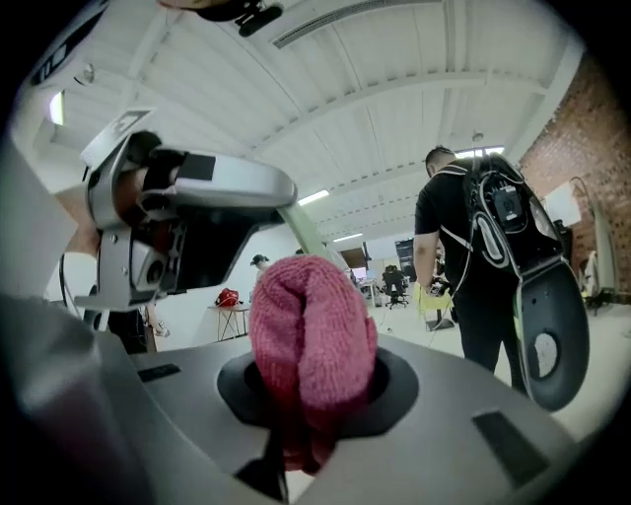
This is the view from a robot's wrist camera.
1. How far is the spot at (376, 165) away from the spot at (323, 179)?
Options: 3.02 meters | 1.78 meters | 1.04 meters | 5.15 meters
1.04 meters
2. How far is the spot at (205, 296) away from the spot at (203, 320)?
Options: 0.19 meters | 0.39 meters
0.39 meters
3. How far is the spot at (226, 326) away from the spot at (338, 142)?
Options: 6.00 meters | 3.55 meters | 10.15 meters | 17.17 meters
3.55 meters
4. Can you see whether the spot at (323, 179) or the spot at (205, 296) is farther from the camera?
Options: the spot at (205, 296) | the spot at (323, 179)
the spot at (323, 179)
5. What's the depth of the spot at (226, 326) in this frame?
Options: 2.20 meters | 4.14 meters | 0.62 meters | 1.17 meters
2.20 meters
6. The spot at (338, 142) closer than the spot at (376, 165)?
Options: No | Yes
Yes
